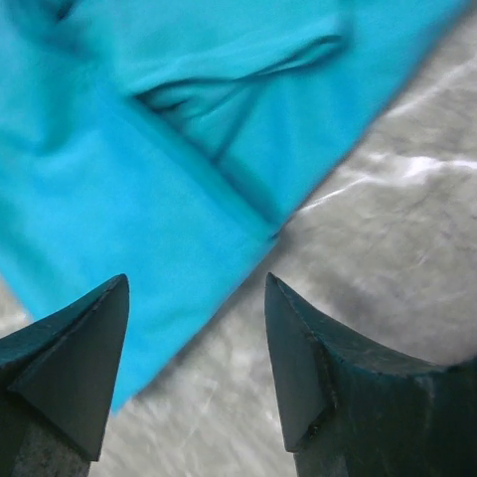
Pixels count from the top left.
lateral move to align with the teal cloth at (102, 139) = 5.8 cm left
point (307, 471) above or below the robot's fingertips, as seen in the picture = below
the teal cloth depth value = 22.9 cm
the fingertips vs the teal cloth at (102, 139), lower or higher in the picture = lower
